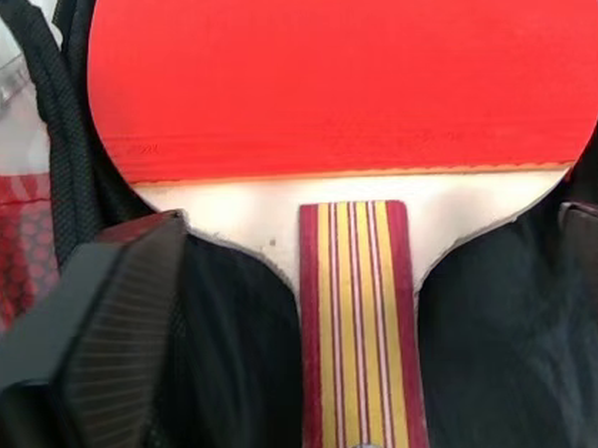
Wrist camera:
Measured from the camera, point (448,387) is twelve centimetres away.
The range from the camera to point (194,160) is fifteen centimetres.
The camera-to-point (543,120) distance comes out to fourteen centimetres.
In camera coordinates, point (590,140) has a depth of fourteen centimetres.
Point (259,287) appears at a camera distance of fourteen centimetres.
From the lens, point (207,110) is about fifteen centimetres away.
